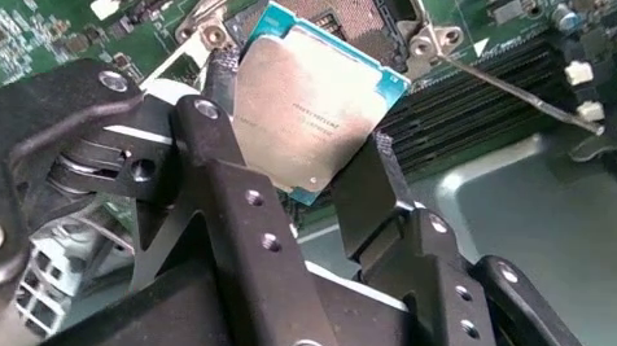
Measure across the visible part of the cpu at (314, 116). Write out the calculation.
Actual size ≈ 4.5 cm
Edge pixels: (232, 63), (360, 145)
Apparent size = √((360 − 232)² + (145 − 63)²) = 152 px
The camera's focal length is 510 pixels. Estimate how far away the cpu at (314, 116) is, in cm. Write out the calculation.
Depth = focal length × actual size / apparent size = 510 × 4.5 / 152 = 15.1 cm
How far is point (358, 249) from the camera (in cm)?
13.4
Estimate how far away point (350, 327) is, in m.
0.080
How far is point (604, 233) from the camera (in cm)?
18.7
